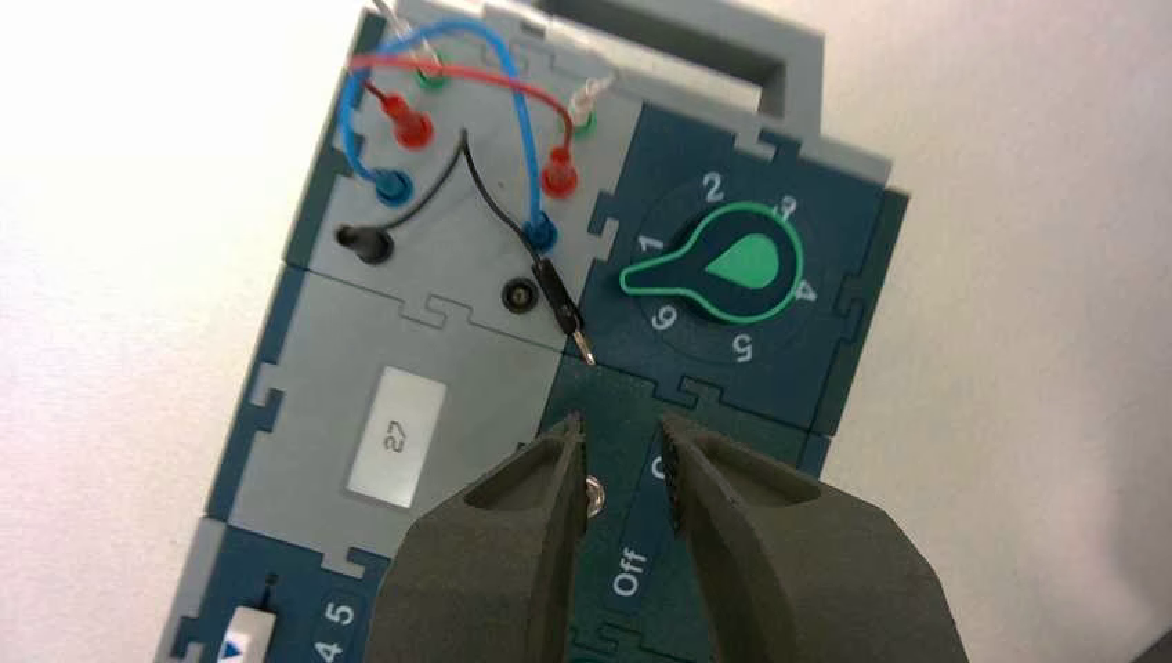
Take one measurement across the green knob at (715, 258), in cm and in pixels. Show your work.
Real size ≈ 3.7 cm
Edge pixels: (702, 306), (731, 203)
Size in the image = √((731 − 702)² + (306 − 203)²) = 107 px
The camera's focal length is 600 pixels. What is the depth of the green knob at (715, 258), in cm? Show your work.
Depth = focal length × real size / size in the image = 600 × 3.7 / 107 = 20.7 cm
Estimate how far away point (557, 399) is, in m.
0.226
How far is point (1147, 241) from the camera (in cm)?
32.7
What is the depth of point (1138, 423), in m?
0.329
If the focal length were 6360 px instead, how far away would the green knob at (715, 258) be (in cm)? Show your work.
Depth = focal length × real size / size in the image = 6360 × 3.7 / 107 = 219.9 cm
